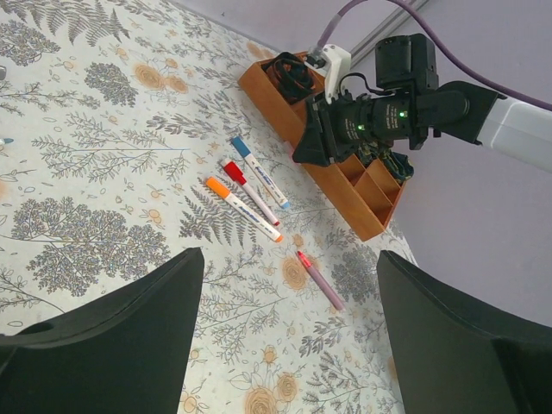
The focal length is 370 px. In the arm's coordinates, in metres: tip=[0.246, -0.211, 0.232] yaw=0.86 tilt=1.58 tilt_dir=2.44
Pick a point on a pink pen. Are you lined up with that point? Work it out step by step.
Pink pen: pixel (312, 269)
Where the gripper would land if lowered straight down: (92, 379)
Offset right in the picture ≈ 0.229 m
Offset up in the picture ≈ 0.186 m
Picture right, in the arm's axes = (cos(yaw), sin(yaw)) = (cos(0.86), sin(0.86)) = (0.652, 0.758)
Picture up, in the arm's axes = (-sin(yaw), cos(yaw)) = (-0.758, 0.652)
Move = offset right * picture right + offset up * picture up = 0.229 * (0.652, 0.758) + 0.186 * (-0.758, 0.652) = (0.008, 0.295) m
New position = tip + move = (0.246, -0.211) + (0.008, 0.295) = (0.254, 0.084) m
Length of the move = sqrt(0.008^2 + 0.295^2) = 0.295 m
Lined up (within 0.02 m)? 0.295 >= 0.02, so no
